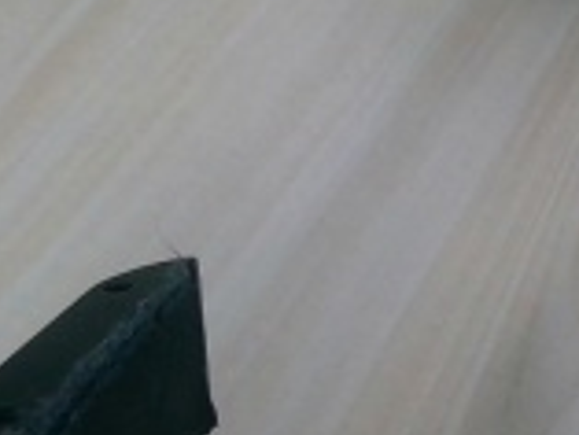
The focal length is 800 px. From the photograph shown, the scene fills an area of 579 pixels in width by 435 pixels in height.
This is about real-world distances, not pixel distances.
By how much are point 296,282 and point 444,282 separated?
0.035 meters

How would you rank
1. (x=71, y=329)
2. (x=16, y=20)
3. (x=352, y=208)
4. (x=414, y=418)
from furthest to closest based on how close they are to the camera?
(x=16, y=20), (x=352, y=208), (x=414, y=418), (x=71, y=329)

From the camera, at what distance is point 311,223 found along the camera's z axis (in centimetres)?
20.2

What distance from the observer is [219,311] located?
0.193 meters

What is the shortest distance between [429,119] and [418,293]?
51 mm

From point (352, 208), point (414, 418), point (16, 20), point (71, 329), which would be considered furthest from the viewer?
point (16, 20)

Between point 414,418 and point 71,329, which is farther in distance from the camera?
point 414,418

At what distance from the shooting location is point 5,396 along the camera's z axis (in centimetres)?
7.0

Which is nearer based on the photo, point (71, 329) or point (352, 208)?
point (71, 329)

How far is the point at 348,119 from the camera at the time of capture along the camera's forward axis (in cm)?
21.6

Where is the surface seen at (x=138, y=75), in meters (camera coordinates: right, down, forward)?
(-0.039, -0.038, 0.227)

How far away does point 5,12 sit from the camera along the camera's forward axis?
0.790 ft

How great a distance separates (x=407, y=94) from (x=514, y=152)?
34 mm

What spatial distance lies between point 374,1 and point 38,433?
0.633 feet

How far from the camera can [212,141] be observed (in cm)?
21.6

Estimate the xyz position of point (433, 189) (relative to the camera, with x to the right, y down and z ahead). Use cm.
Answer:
(3.7, -0.7, 20.4)

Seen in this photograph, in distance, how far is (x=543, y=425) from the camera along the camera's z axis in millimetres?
172

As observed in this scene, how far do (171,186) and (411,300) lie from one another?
2.62 inches

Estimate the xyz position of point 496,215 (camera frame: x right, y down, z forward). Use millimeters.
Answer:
(52, -1, 199)

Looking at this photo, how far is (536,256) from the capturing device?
192 millimetres

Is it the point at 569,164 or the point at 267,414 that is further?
the point at 569,164

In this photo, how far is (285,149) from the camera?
0.699 ft

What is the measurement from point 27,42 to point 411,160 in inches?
4.27
